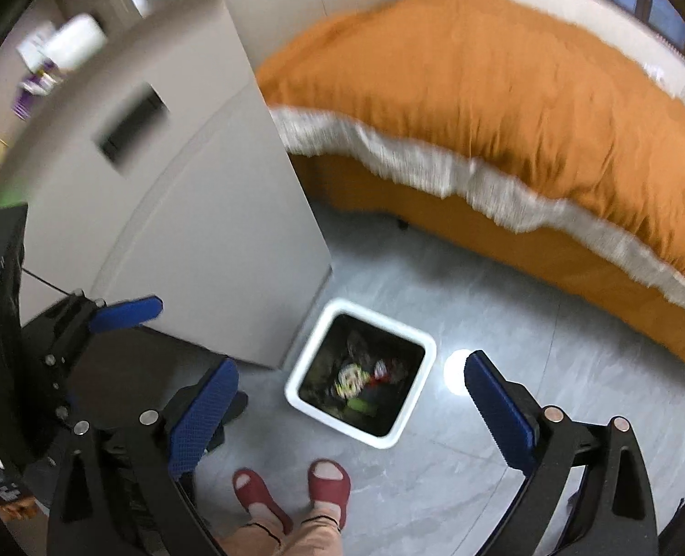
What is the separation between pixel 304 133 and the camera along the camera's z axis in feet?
1.596

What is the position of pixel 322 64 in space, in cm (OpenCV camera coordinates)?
(-4.4, -42.9, 44.6)

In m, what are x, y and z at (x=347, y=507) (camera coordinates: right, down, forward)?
(0.009, 0.623, 0.574)

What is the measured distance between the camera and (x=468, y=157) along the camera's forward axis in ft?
1.304

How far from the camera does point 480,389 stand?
0.092 m

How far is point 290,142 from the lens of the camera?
0.508 metres

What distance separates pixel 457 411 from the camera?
2.088 ft

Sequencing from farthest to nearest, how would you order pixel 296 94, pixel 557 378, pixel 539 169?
pixel 557 378
pixel 296 94
pixel 539 169

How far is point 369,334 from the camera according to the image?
605 mm

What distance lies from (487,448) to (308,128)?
34.31 inches

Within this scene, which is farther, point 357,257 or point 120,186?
point 357,257

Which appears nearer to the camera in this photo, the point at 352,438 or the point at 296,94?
the point at 296,94

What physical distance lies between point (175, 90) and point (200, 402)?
279mm

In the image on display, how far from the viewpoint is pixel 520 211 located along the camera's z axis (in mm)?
404

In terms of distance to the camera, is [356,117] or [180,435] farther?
[356,117]

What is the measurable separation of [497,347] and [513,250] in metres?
0.280

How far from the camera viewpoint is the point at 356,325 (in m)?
0.567

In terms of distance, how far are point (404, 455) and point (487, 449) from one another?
0.230 meters

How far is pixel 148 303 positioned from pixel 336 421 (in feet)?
1.190

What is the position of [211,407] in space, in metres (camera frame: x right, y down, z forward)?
(-0.048, 0.047, 0.086)

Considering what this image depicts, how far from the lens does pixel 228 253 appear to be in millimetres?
382

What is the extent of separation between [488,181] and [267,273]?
428 millimetres

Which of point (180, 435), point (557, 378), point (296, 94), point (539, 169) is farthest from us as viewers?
point (557, 378)
